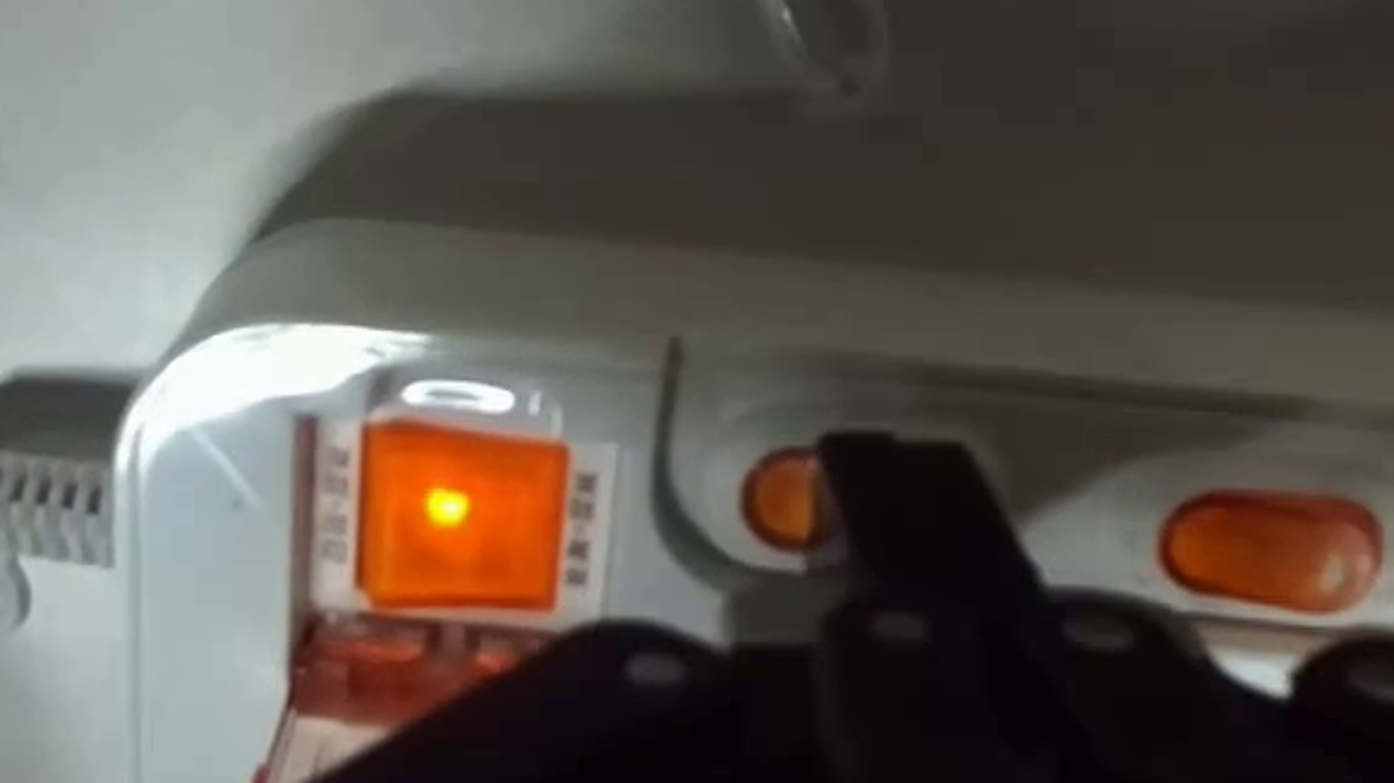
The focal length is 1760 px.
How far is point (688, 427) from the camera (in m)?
0.176
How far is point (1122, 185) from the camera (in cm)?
20.1
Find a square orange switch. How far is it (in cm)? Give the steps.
Location: (465, 489)
Opposite edges: (359, 514), (563, 521)
Apparent span = √((563 − 359)² + (521 − 514)²) = 204 px
Real span ≈ 2.1 cm
Depth = focal length × real span ÷ apparent span = 1760 × 2.1 ÷ 204 = 18.1 cm
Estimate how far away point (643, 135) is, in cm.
20.1
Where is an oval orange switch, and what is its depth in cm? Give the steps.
Location: (1275, 549)
Opposite edges: (1160, 540), (1382, 558)
Apparent span = √((1382 − 1160)² + (558 − 540)²) = 223 px
Real span ≈ 2.2 cm
Depth = focal length × real span ÷ apparent span = 1760 × 2.2 ÷ 223 = 17.4 cm
